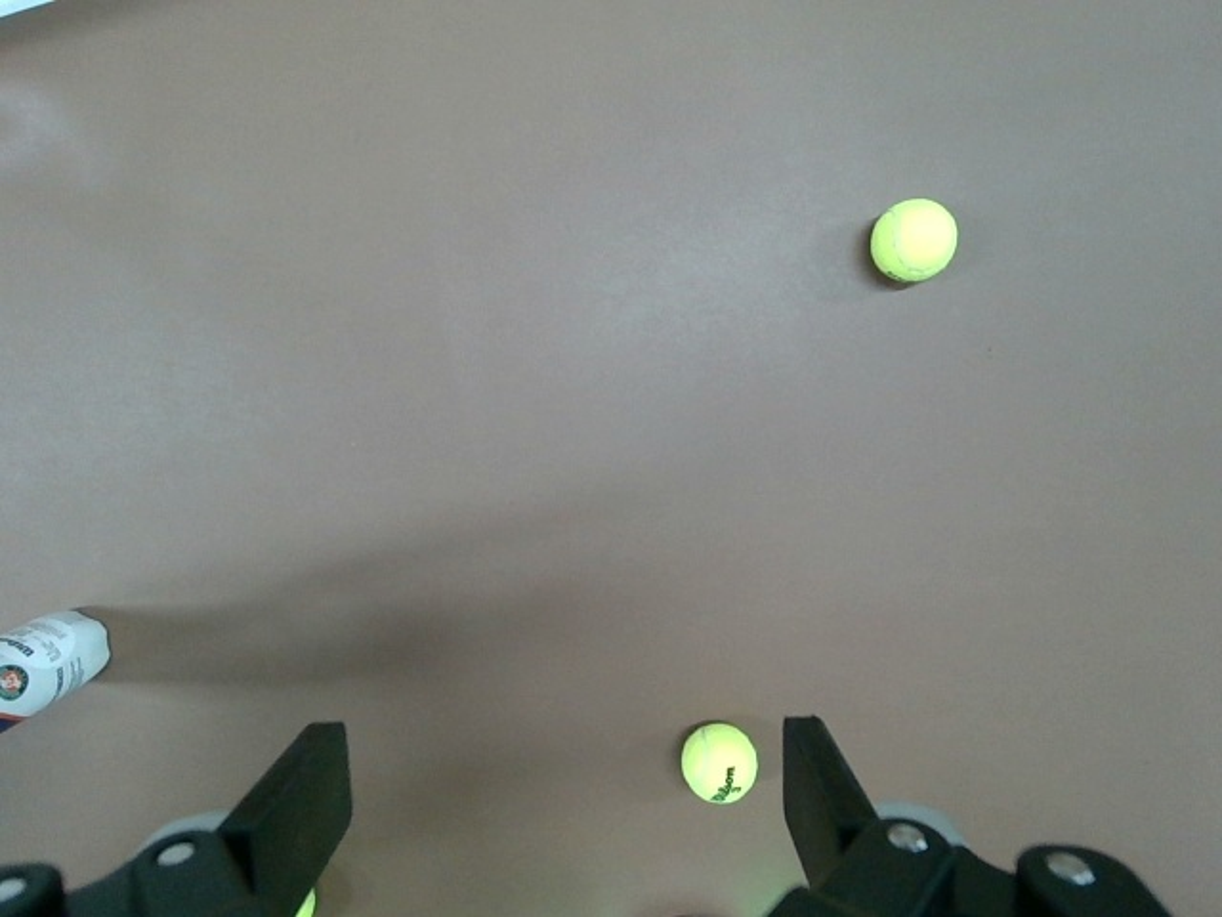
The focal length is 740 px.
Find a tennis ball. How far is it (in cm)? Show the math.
Location: (913, 237)
Edges: (871, 240), (955, 240)
Size in pixels = 955 - 871 = 84 px
Actual size ≈ 6.4 cm
Distance = focal length * actual size / size in pixels = 740 * 6.4 / 84 = 56.4 cm
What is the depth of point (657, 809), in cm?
70.9
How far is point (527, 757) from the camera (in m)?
0.70
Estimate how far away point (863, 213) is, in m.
0.63
